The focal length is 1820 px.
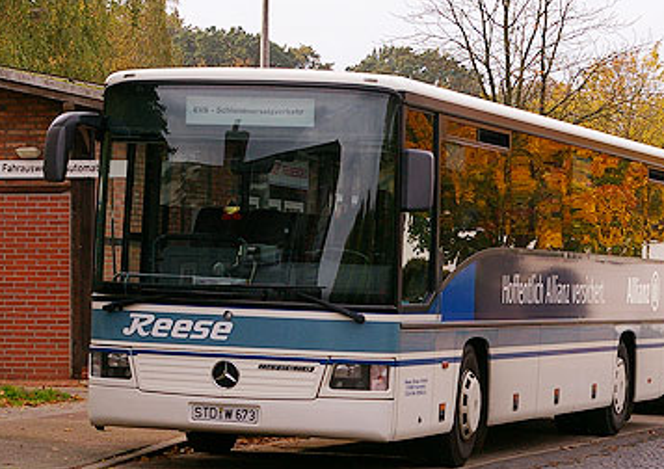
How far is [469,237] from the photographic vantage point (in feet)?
49.1

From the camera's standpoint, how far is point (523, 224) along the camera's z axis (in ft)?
53.2

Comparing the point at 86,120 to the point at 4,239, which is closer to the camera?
the point at 86,120

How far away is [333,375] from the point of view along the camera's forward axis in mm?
13509

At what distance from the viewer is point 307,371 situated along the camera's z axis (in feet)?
44.4

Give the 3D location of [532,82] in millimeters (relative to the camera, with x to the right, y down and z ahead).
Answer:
(3787, -2858, 34095)

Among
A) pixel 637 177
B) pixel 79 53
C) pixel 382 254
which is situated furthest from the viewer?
pixel 79 53

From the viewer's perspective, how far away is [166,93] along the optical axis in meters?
14.1

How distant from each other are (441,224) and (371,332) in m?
1.34

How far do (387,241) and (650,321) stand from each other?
23.2ft

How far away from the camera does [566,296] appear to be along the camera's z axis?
1718cm

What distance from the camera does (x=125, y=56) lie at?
47290 millimetres

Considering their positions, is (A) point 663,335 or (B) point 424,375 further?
(A) point 663,335

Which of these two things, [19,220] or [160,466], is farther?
[19,220]

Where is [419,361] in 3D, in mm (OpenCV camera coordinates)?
(668, 973, 13887)

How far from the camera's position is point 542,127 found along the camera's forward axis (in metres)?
16.7

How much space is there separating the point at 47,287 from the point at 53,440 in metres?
6.28

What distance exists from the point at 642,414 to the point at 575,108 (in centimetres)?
1396

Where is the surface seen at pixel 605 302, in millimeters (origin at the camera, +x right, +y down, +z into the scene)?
(2774, 690, 18360)

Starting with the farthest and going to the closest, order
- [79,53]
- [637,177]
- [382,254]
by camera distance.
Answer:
[79,53] → [637,177] → [382,254]

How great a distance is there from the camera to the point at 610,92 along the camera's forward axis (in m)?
41.8

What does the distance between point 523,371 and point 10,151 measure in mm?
7856

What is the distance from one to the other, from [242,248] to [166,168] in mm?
848
